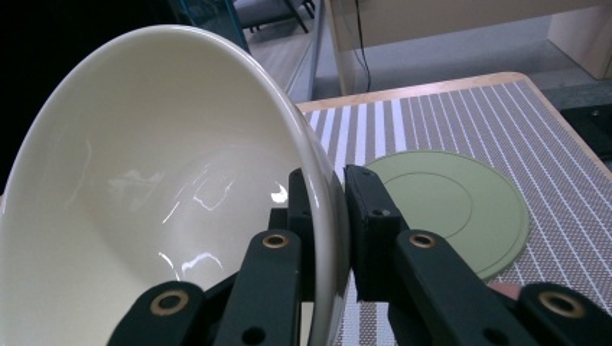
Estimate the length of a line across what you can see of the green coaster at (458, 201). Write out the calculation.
Actual size ≈ 14.6 cm
Opposite edges: (393, 155), (523, 249)
Apparent size = √((523 - 393)² + (249 - 155)²) = 160 px
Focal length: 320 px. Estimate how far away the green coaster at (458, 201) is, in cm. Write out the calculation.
Distance = focal length × actual size / apparent size = 320 × 14.6 / 160 = 29.2 cm
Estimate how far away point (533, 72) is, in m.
1.58
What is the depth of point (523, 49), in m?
1.74
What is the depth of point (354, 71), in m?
1.66
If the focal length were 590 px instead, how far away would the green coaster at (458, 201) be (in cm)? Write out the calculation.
Distance = focal length × actual size / apparent size = 590 × 14.6 / 160 = 53.8 cm
